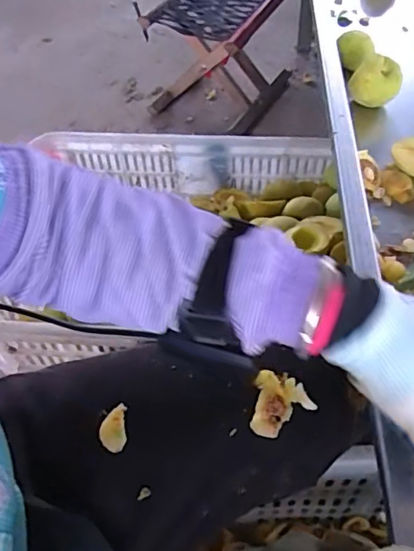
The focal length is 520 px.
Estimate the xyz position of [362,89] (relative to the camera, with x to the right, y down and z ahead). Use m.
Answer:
(0.171, -0.206, 0.554)

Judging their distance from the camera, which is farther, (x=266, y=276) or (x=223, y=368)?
(x=223, y=368)

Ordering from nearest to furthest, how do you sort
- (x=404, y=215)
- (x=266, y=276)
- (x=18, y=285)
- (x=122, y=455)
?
(x=266, y=276)
(x=18, y=285)
(x=122, y=455)
(x=404, y=215)

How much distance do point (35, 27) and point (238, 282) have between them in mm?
1614

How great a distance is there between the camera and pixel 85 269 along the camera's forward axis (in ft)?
0.953

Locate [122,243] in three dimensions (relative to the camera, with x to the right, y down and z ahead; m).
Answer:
(-0.045, -0.018, 0.280)

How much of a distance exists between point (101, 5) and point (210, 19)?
0.702 metres

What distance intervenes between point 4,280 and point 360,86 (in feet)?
1.428

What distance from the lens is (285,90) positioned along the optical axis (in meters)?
1.235

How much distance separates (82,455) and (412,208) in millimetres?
367

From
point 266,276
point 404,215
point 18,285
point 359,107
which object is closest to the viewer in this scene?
point 266,276

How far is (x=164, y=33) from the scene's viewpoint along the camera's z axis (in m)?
1.397

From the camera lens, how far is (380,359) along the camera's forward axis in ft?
0.866

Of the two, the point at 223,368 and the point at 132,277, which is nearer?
the point at 132,277

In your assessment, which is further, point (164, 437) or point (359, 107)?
point (359, 107)

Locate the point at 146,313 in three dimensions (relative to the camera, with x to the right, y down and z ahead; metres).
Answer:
(-0.034, 0.021, 0.302)

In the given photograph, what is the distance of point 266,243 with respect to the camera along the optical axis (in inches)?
10.67

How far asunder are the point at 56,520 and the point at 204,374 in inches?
5.44

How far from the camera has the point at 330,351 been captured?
10.92 inches

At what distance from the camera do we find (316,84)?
1221 mm

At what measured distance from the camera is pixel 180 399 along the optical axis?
1.300ft

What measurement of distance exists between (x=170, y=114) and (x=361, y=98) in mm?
745

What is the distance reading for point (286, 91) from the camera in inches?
48.93
